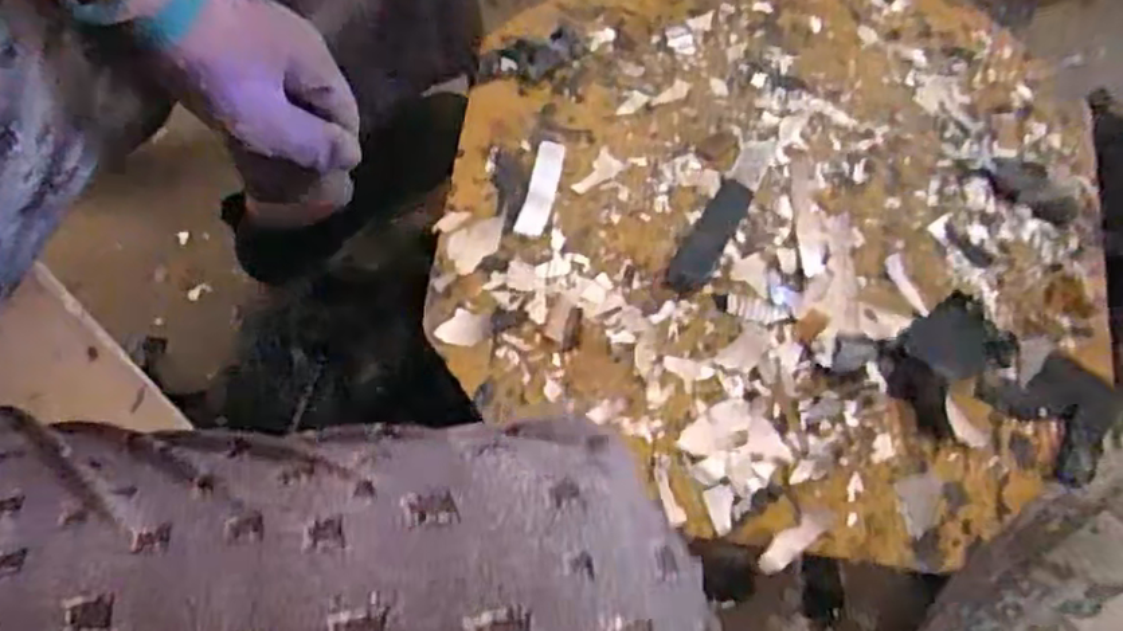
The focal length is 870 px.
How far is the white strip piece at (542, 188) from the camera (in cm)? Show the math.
Edge pixels: (556, 142), (526, 236)
Physical span ~ 5.5 cm
Span in pixels = sqrt((556 - 526)**2 + (236 - 142)**2) = 99 px
Distance from the camera = focal length * physical span / span in pixels = 870 * 5.5 / 99 = 48.3 cm
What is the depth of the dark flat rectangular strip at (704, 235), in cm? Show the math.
Edge pixels: (740, 182), (675, 291)
Physical span ~ 7.0 cm
Span in pixels = sqrt((740 - 675)**2 + (291 - 182)**2) = 127 px
Distance from the camera = focal length * physical span / span in pixels = 870 * 7.0 / 127 = 48.0 cm
